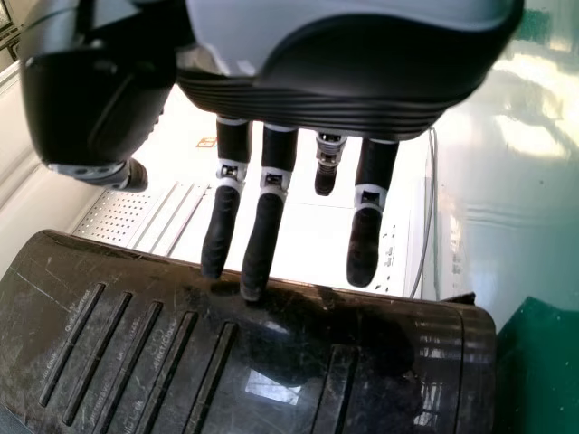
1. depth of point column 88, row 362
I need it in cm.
It's roughly 11.5 centimetres from the lens.
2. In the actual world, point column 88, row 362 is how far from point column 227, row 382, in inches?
Close to 2.6 inches.
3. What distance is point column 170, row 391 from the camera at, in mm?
Point column 170, row 391 sits about 106 millimetres away.
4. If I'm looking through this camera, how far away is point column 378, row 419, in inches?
Its depth is about 3.7 inches.
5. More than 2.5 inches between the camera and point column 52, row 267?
Yep.
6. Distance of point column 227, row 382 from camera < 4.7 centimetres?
Nope.
